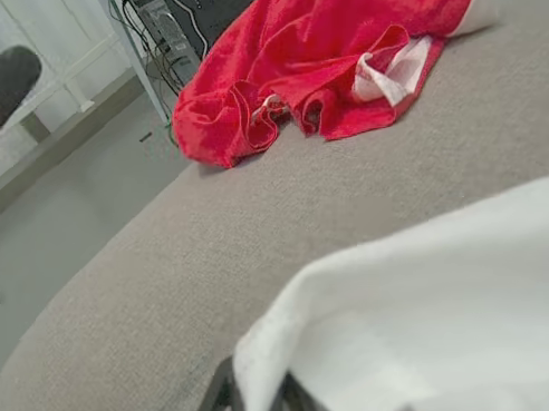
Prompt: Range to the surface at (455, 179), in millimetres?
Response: approx. 272 mm

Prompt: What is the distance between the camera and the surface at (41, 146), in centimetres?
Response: approx. 254.7 cm

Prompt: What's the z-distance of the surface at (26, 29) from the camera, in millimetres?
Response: approx. 2502 mm

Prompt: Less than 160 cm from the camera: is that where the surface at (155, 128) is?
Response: no

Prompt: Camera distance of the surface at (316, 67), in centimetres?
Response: approx. 43.1 cm

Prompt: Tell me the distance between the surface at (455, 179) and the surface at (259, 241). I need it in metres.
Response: approx. 0.107 m

